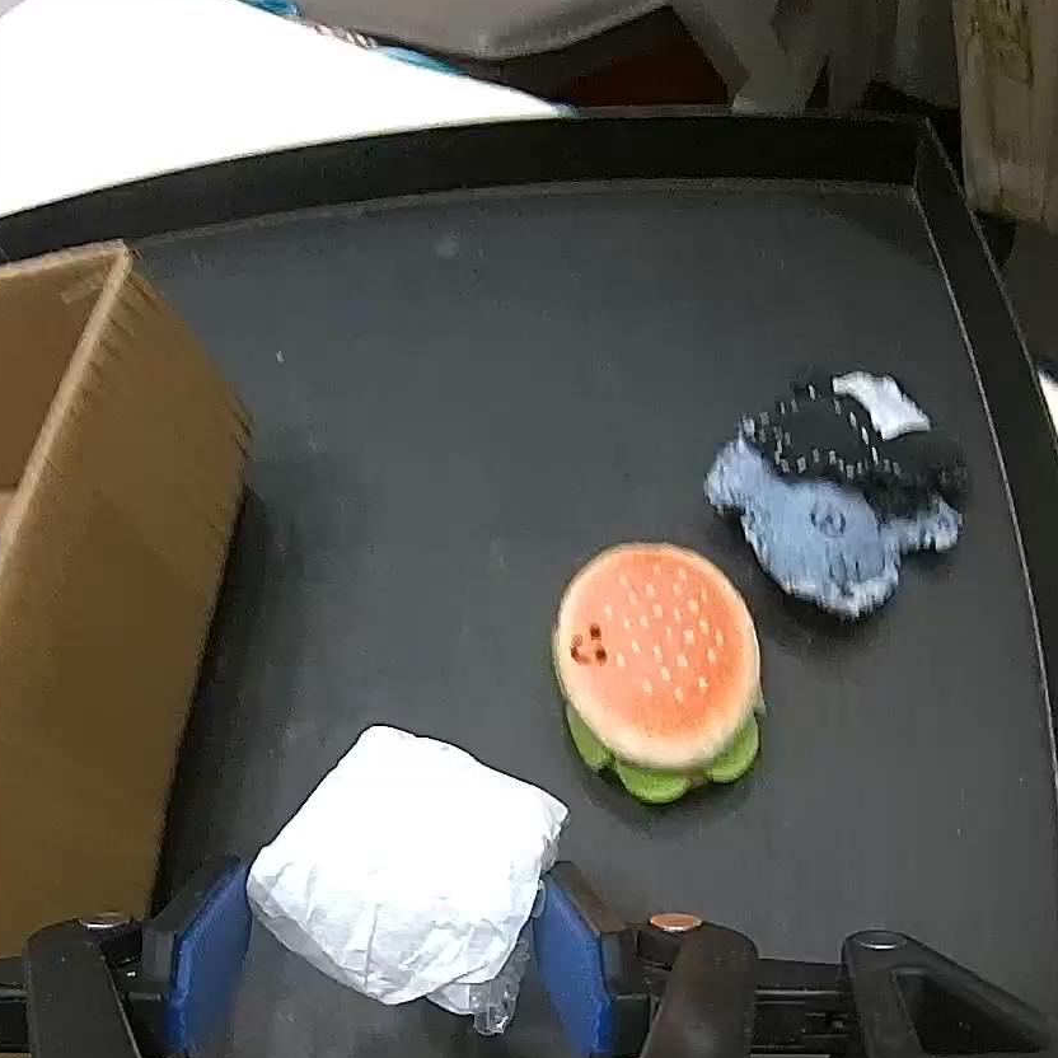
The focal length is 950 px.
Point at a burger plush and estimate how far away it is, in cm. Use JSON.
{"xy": [661, 678], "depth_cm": 20.8}
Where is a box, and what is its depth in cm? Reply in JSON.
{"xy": [64, 576], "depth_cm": 19.5}
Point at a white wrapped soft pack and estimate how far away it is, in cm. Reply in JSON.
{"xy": [407, 881], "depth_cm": 12.1}
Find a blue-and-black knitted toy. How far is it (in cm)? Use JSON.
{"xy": [839, 500], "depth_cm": 22.8}
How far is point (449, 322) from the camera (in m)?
0.312
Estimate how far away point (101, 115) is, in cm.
46.0
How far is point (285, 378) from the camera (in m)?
0.318
